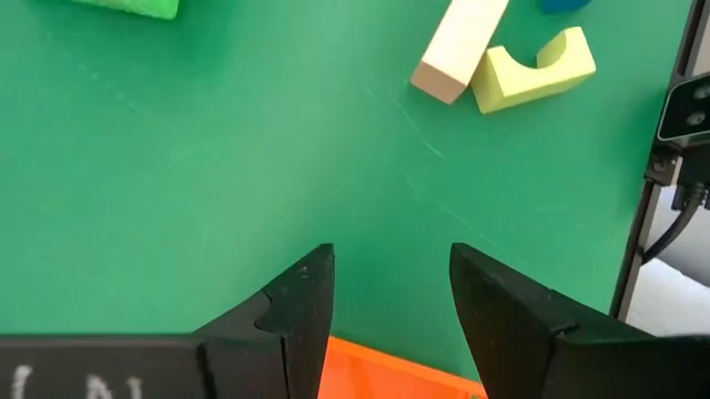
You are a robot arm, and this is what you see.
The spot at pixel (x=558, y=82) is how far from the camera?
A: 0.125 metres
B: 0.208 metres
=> B
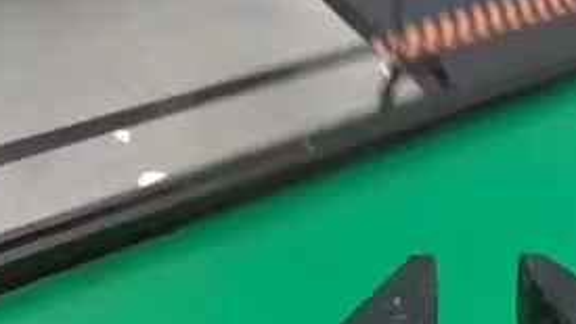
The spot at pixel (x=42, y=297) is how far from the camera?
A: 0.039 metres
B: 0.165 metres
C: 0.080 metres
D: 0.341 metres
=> D
